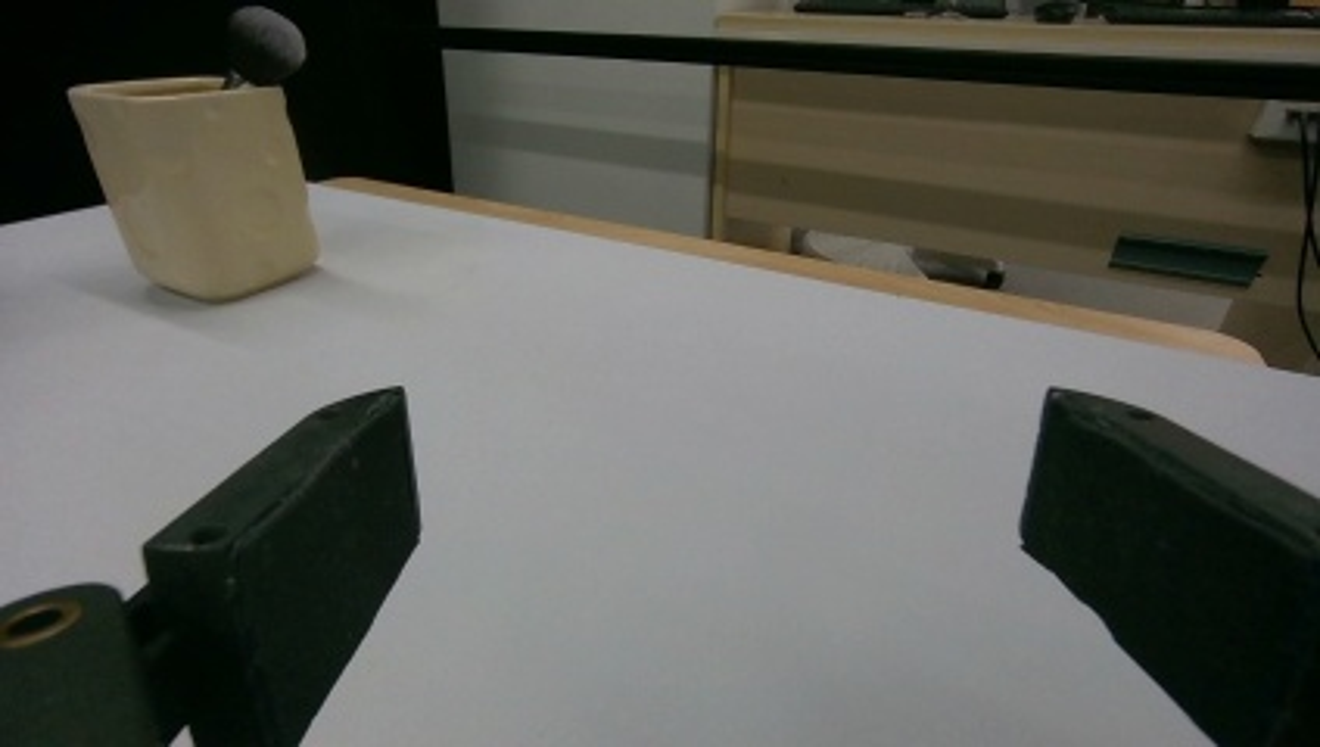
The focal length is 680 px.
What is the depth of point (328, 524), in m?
0.073
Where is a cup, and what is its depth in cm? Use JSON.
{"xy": [191, 141], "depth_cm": 34.3}
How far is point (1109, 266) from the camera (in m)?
1.289
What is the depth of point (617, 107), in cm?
159.4
